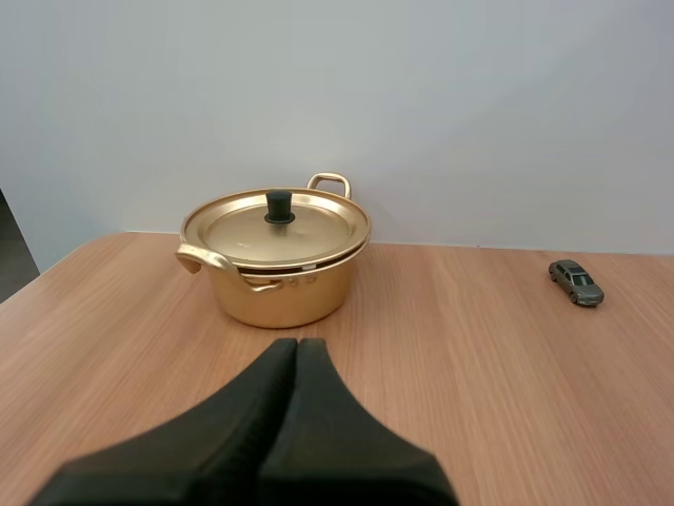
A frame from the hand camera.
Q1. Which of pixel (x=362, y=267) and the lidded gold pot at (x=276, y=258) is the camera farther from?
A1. Pixel (x=362, y=267)

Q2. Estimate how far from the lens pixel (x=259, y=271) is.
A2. 315 mm

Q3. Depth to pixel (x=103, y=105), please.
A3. 452 mm

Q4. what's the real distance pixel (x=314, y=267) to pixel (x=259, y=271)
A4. 42 mm

